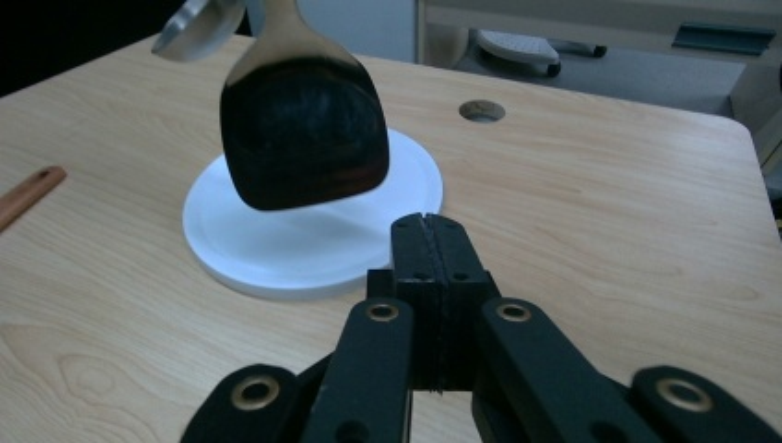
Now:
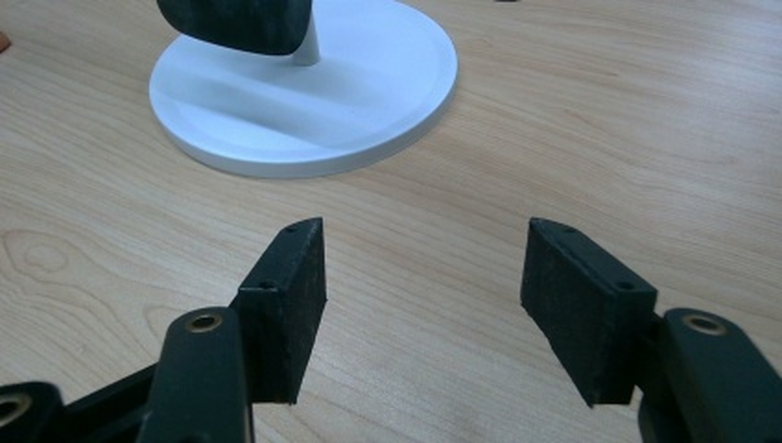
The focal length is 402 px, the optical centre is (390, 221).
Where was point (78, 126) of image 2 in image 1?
[122, 253]
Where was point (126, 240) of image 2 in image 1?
[164, 362]
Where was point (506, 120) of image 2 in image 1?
[486, 239]
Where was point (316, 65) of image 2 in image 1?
hidden
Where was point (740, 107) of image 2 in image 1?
[685, 220]
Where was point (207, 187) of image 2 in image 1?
[232, 309]
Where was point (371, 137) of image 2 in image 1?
[371, 261]
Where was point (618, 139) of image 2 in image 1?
[582, 254]
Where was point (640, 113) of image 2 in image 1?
[601, 228]
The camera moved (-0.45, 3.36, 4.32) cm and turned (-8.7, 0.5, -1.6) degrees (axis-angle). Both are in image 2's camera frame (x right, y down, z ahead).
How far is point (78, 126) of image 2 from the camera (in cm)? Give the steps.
Match in image 1: (122, 253)
Lens distortion: small
Without the rotation = (122, 253) rotated by (8.7, -0.5, 1.6) degrees = (117, 184)
Shift in y = 184 - 126 = 58 px
Pixels from centre = 184 - 221 = -37 px
Depth = (focal length · move down - pixels from centre · move ahead) / shift = (402 · 3.36 - (-37) · 4.32) / 58 = (1350.72 - (-159.84)) / 58 = 1510.56 / 58 = 26.0 cm
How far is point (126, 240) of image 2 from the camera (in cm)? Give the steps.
Match in image 1: (164, 362)
Lens distortion: small
Without the rotation = (164, 362) rotated by (8.7, -0.5, 1.6) degrees = (165, 291)
Shift in y = 291 - 240 = 51 px
Pixels from centre = 291 - 221 = 70 px
Depth = (focal length · move down - pixels from centre · move ahead) / shift = (402 · 3.36 - 70 · 4.32) / 51 = (1350.72 - 302.4) / 51 = 1048.32 / 51 = 20.6 cm
